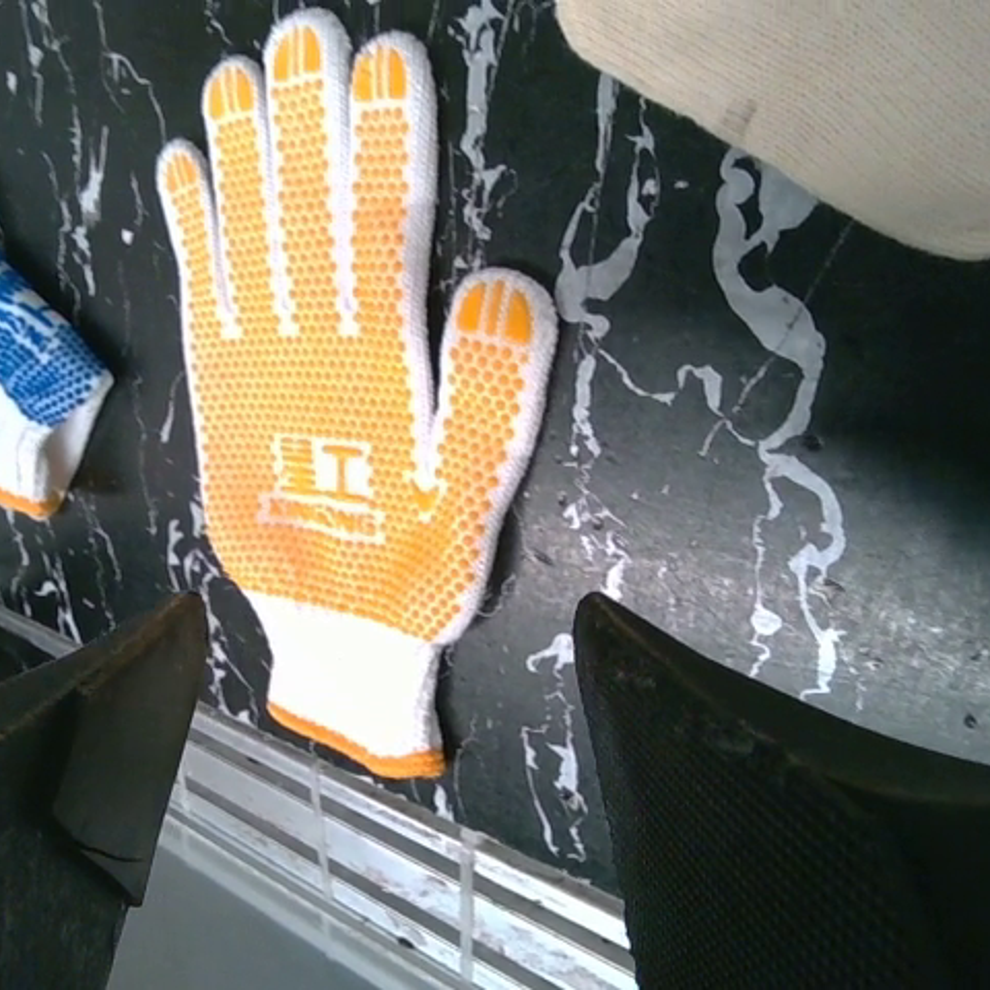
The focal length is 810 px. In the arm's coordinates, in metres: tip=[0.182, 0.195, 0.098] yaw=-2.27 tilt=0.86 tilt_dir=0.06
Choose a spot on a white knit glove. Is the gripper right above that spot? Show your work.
White knit glove: pixel (912, 112)
Spot straight below the gripper: (598, 505)
Error right in the image ≈ 0.060 m
Error up in the image ≈ 0.089 m
Image right, in the arm's axes = (cos(yaw), sin(yaw)) = (cos(-2.27), sin(-2.27)) = (-0.644, -0.765)
Image up, in the arm's axes = (-sin(yaw), cos(yaw)) = (0.765, -0.644)
Move = error right × image right + error up × image up = 0.060 × (-0.644, -0.765) + 0.089 × (0.765, -0.644) = (0.029, -0.103) m
Goal = tip + move = (0.182, 0.195) + (0.029, -0.103) = (0.211, 0.092) m
Distance to move = √(0.029² + (-0.103)²) = 0.107 m
Lined up (within 0.02 m)? 0.107 ≥ 0.02, so no
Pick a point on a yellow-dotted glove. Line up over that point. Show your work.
Yellow-dotted glove: pixel (357, 496)
Spot straight below the gripper: (598, 505)
Error right in the image ≈ -0.077 m
Error up in the image ≈ -0.009 m
Image right, in the arm's axes = (cos(yaw), sin(yaw)) = (cos(-2.27), sin(-2.27)) = (-0.644, -0.765)
Image up, in the arm's axes = (-sin(yaw), cos(yaw)) = (0.765, -0.644)
Move = error right × image right + error up × image up = -0.077 × (-0.644, -0.765) + (-0.009) × (0.765, -0.644) = (0.043, 0.065) m
Goal = tip + move = (0.182, 0.195) + (0.043, 0.065) = (0.225, 0.260) m
Distance to move = √(0.043² + 0.065²) = 0.078 m
Lined up before the move (within 0.02 m)? 0.078 ≥ 0.02, so no
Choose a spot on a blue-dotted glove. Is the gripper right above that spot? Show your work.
Blue-dotted glove: pixel (38, 380)
Spot straight below the gripper: (598, 505)
Error right in the image ≈ -0.234 m
Error up in the image ≈ 0.016 m
Image right, in the arm's axes = (cos(yaw), sin(yaw)) = (cos(-2.27), sin(-2.27)) = (-0.644, -0.765)
Image up, in the arm's axes = (-sin(yaw), cos(yaw)) = (0.765, -0.644)
Move = error right × image right + error up × image up = -0.234 × (-0.644, -0.765) + 0.016 × (0.765, -0.644) = (0.163, 0.169) m
Goal = tip + move = (0.182, 0.195) + (0.163, 0.169) = (0.345, 0.364) m
Distance to move = √(0.163² + 0.169²) = 0.235 m
Lined up (within 0.02 m)? 0.235 ≥ 0.02, so no
